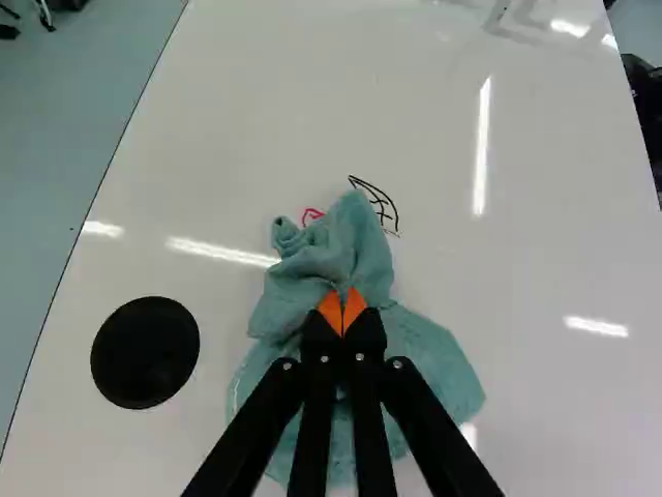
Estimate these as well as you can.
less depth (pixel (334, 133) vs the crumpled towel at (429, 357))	The crumpled towel at (429, 357).
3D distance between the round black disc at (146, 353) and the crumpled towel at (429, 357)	0.23 m.
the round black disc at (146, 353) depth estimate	0.20 m.
